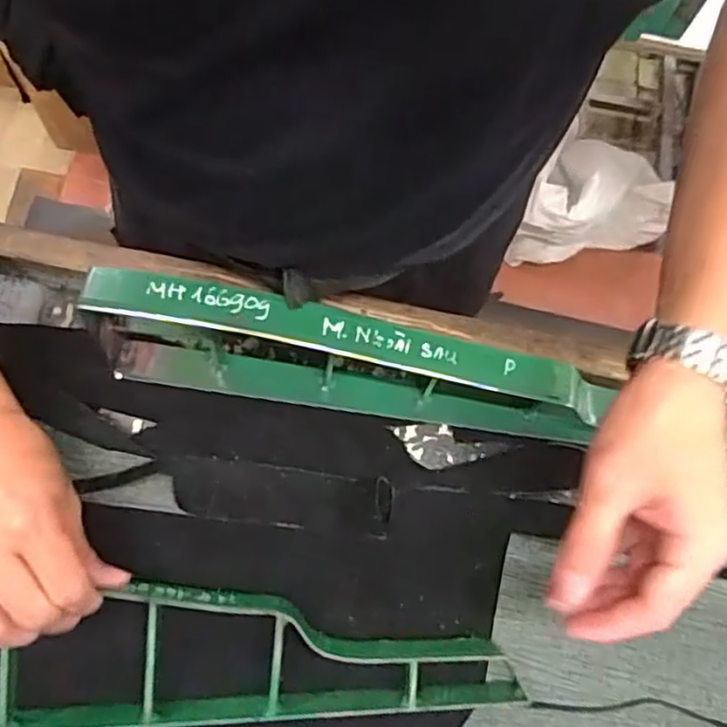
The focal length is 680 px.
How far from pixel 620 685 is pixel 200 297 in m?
0.375

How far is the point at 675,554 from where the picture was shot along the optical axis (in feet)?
1.090

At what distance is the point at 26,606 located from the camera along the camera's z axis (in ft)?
1.148

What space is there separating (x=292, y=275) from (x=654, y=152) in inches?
64.14

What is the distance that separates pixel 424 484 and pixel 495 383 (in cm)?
9.0

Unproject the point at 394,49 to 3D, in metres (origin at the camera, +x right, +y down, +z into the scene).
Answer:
(0.011, -0.111, 0.240)

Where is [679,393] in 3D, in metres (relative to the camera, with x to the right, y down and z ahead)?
(0.155, 0.015, 0.342)

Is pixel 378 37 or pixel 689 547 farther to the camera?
pixel 689 547

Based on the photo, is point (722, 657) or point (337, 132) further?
point (722, 657)

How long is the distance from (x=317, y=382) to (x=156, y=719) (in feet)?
0.822

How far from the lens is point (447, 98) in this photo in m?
0.261

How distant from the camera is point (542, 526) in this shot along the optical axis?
0.502 meters

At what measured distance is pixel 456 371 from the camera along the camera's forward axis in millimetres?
455

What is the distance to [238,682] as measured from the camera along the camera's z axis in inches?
16.35

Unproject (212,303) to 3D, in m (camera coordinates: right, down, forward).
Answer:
(-0.096, -0.038, 0.423)

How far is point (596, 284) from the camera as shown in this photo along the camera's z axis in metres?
1.623

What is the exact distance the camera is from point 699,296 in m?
0.352

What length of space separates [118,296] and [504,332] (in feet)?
0.939

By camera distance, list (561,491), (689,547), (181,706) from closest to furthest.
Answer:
(689,547) < (181,706) < (561,491)

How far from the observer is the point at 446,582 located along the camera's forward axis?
47.7 cm

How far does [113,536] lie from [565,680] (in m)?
0.313

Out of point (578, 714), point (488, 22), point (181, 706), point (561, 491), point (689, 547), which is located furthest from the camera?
point (561, 491)
